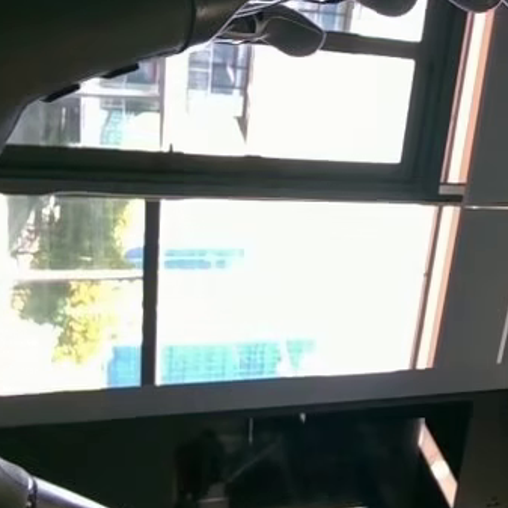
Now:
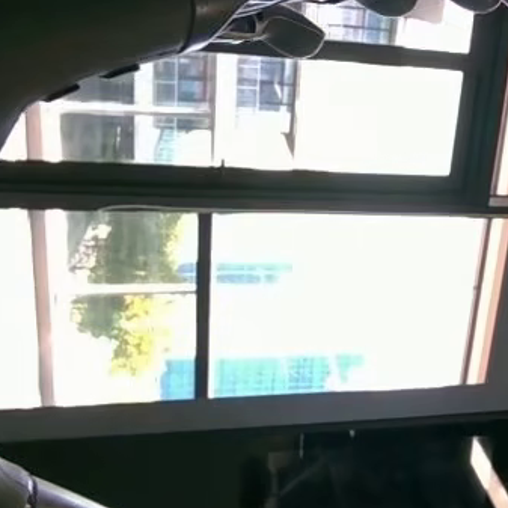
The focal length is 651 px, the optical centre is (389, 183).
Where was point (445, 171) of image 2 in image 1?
[396, 158]
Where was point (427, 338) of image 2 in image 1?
[376, 323]
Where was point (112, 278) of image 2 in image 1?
[56, 263]
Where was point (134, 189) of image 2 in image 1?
[80, 173]
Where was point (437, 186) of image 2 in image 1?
[389, 173]
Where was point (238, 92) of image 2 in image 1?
[190, 75]
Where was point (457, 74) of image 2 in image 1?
[409, 62]
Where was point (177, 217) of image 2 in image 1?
[125, 202]
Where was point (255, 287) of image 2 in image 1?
[205, 272]
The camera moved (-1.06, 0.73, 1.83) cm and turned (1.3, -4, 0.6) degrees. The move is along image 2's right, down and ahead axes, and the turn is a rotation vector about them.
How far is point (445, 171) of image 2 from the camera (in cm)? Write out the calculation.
Same point in image 1: (396, 158)
Lens distortion: small
Corrected for the turn = (396, 158) rotated by (-1.3, 4, -0.6) degrees = (441, 172)
Disparity in x = 441 − 445 = -4 px, too small to triangulate
Depth by eye ≈ 271.3 cm
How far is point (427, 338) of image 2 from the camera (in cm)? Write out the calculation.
Same point in image 1: (376, 323)
Lens distortion: small
Corrected for the turn = (376, 323) rotated by (-1.3, 4, -0.6) degrees = (423, 339)
Disparity in x = 423 − 427 = -4 px, too small to triangulate
Depth by eye ≈ 292.3 cm
